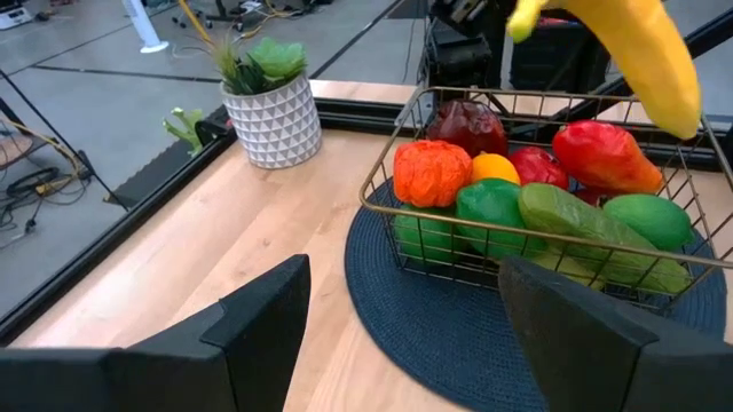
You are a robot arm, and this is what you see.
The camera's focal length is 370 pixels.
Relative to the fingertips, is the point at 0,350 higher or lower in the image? lower
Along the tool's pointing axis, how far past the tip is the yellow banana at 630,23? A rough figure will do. approx. 17 cm
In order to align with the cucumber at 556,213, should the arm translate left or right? right
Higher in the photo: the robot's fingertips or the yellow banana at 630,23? the yellow banana at 630,23
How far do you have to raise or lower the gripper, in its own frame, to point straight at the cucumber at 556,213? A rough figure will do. 4 cm down
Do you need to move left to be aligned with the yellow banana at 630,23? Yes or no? no
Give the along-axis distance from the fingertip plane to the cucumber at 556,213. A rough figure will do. approx. 15 cm
